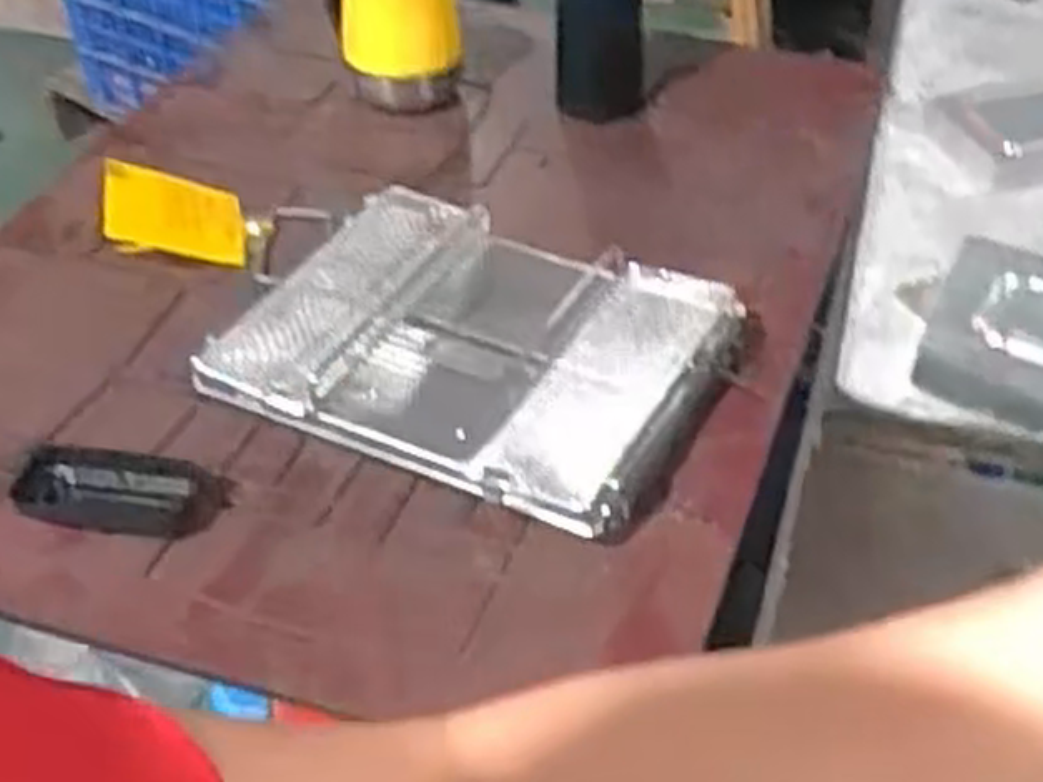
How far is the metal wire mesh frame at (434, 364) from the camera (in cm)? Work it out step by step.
Endpoints: (272, 287), (691, 445)
Real size: about 30.3 cm
Size in pixels = sqrt((691 - 272)^2 + (445 - 287)^2) = 448 px
Focal length: about 1310 px
Depth = focal length * real size / size in pixels = 1310 * 30.3 / 448 = 88.6 cm
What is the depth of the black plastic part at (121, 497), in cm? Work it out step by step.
Endpoints: (15, 477), (230, 505)
Real size: about 13.4 cm
Size in pixels = sqrt((230 - 15)^2 + (505 - 477)^2) = 217 px
Depth = focal length * real size / size in pixels = 1310 * 13.4 / 217 = 80.9 cm
